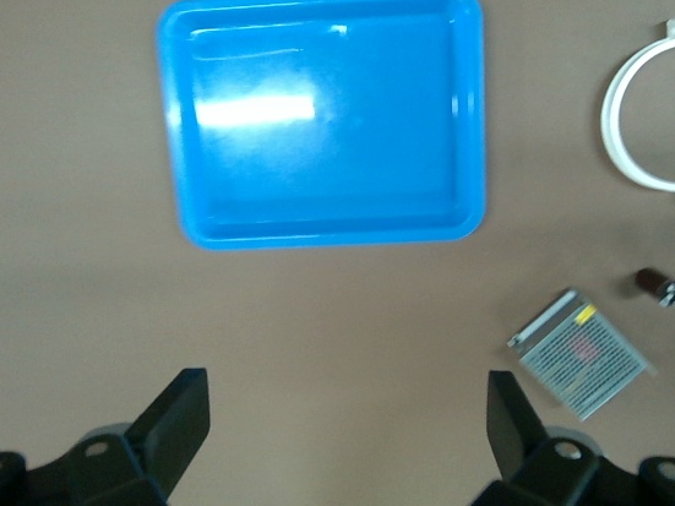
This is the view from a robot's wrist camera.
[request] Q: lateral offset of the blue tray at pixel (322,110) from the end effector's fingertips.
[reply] It's 5.1 centimeters left.
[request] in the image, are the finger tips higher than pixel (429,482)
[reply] Yes.
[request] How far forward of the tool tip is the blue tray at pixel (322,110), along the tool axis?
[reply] 37.3 centimeters or so.
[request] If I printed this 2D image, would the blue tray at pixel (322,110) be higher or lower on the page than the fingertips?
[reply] In the 2D image, the blue tray at pixel (322,110) appears higher than the fingertips.
